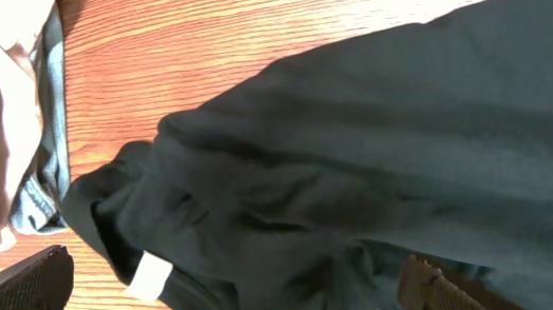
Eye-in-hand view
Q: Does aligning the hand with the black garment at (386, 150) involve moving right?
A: Yes
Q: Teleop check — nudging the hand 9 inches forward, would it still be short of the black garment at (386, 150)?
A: No
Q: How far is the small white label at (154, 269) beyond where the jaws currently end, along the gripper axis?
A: The small white label at (154, 269) is 5.3 inches ahead.
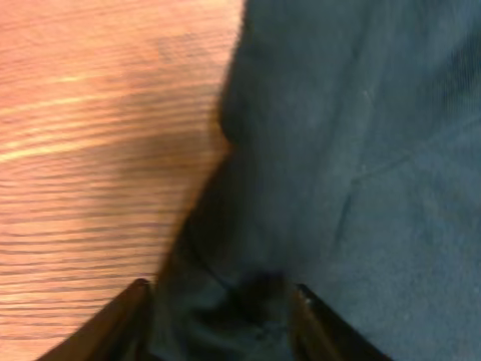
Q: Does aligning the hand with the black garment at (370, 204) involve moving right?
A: Yes
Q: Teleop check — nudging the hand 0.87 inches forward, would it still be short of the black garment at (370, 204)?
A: Yes
